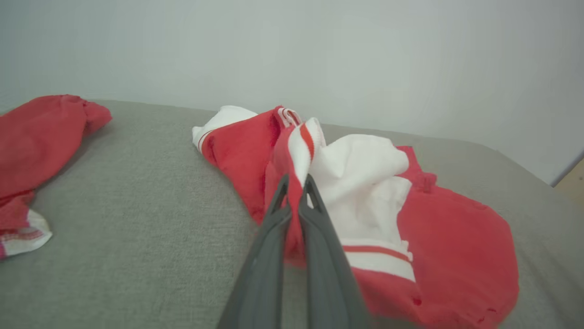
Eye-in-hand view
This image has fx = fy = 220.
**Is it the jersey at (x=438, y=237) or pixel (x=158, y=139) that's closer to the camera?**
Weighing the jersey at (x=438, y=237) against pixel (x=158, y=139) for camera distance, the nearer is the jersey at (x=438, y=237).

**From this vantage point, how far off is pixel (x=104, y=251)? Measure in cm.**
From the viewpoint of this photo, pixel (x=104, y=251) is 16.7 cm away.

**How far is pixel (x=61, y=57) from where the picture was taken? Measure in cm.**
The z-distance from the camera to pixel (x=61, y=57) is 43.4 cm.

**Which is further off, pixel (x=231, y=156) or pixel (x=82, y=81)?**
Comparing how far pixel (x=231, y=156) and pixel (x=82, y=81) are from the camera, the farther is pixel (x=82, y=81).

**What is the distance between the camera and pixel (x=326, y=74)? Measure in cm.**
Pixel (x=326, y=74) is at a depth of 55.6 cm.

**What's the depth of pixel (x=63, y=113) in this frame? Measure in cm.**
From where the picture was taken, pixel (x=63, y=113) is about 23.2 cm away.

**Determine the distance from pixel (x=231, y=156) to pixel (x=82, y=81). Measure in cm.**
distance from pixel (x=231, y=156) to pixel (x=82, y=81) is roughly 49.5 cm

